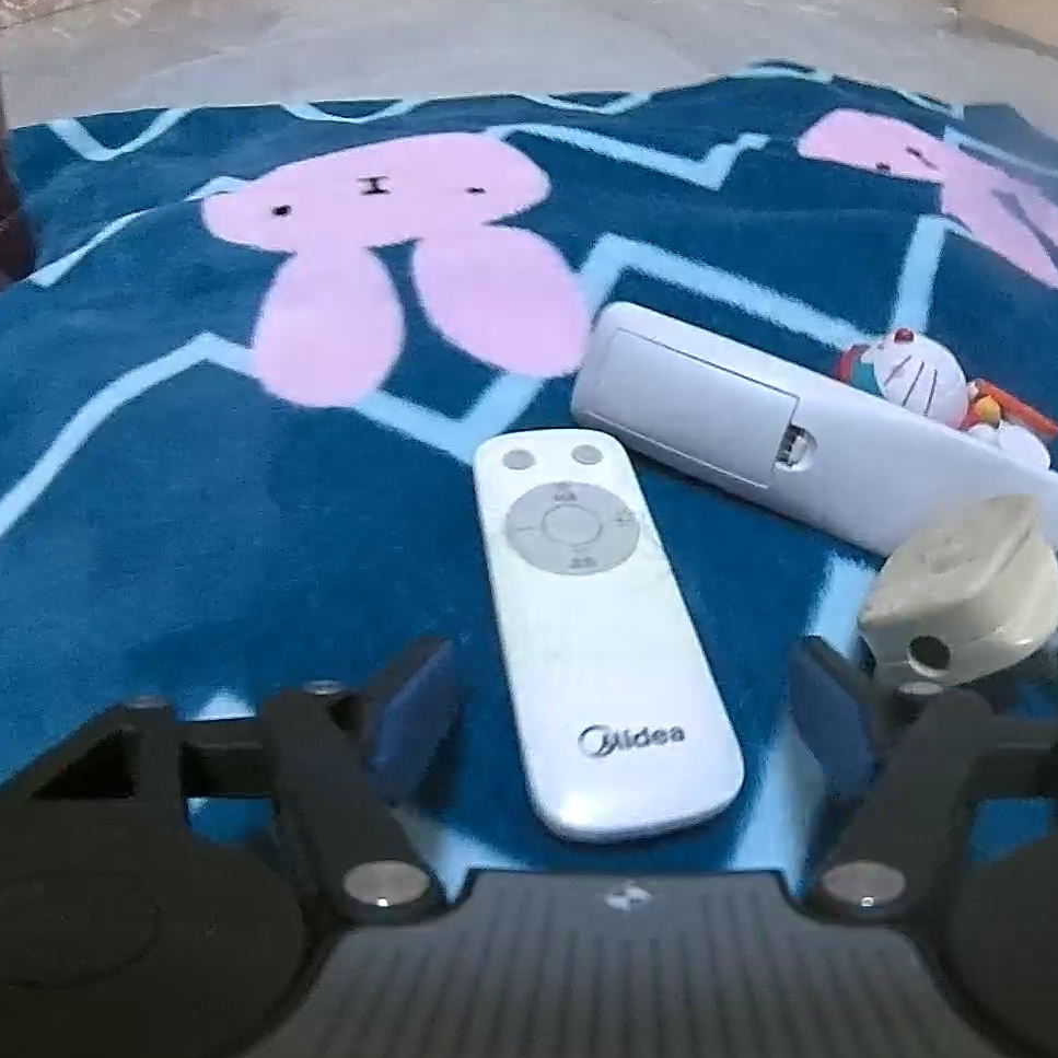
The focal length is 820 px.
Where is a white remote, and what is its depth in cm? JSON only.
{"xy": [620, 718], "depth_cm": 15.3}
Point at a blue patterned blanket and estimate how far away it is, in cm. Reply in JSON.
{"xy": [183, 466], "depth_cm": 20.8}
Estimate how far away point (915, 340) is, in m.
0.226
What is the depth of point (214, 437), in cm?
21.9
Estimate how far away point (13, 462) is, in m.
0.204
